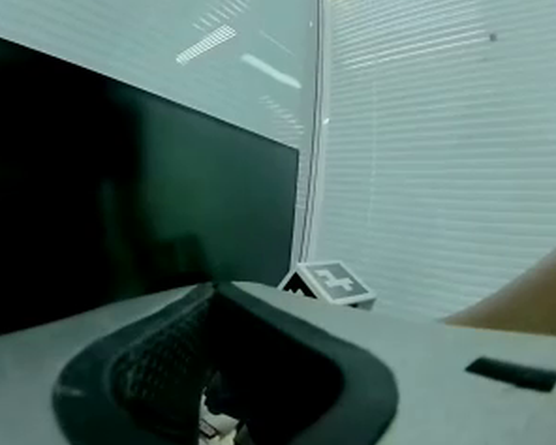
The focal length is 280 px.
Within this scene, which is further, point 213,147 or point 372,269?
point 372,269

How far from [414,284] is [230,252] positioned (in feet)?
1.73

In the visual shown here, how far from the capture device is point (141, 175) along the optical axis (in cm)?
28.2

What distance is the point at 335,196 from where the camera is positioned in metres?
0.85

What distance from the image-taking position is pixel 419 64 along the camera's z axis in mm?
683

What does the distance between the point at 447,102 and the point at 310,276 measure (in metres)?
0.63

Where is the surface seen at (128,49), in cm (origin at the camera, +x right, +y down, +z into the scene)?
(-25.5, -29.7, 38.3)

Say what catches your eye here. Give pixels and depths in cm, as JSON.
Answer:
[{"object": "monitor", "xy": [17, 194], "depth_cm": 18.4}]

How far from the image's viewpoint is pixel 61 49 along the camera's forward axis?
0.972ft

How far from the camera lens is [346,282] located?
31.2 centimetres

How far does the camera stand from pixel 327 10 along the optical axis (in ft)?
2.71

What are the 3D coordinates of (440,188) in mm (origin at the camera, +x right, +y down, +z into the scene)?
(399, -66, 683)

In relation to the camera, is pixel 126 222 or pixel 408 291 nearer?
pixel 126 222

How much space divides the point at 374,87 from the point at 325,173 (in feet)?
0.96

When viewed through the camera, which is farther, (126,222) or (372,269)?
(372,269)

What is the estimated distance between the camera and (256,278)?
0.47 meters

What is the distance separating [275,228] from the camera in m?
0.48

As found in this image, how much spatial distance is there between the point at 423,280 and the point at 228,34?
755 mm
